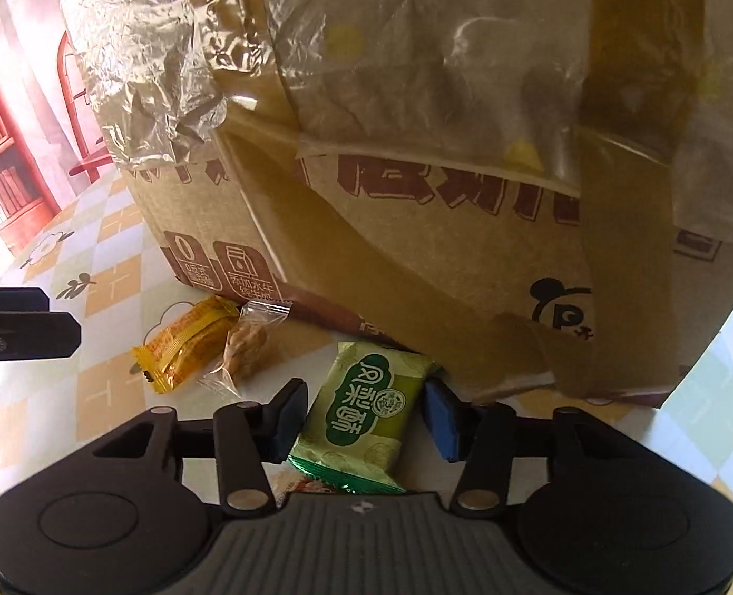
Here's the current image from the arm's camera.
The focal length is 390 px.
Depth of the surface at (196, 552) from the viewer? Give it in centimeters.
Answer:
4.3cm
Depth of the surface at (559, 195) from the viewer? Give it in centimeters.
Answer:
9.2cm
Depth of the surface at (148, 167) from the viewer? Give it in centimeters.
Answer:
15.9cm
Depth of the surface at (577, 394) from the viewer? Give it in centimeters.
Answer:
15.0cm
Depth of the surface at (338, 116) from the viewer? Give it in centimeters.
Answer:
10.5cm
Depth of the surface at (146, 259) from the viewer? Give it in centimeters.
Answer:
27.8cm
